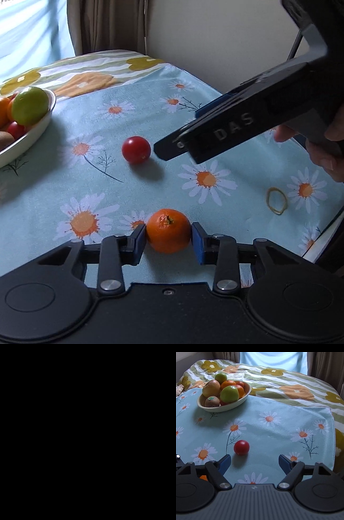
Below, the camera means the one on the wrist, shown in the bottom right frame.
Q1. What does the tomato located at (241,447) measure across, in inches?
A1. 1.3

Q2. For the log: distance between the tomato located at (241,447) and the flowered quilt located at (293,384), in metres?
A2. 0.847

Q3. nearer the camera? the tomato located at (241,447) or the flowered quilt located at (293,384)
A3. tomato

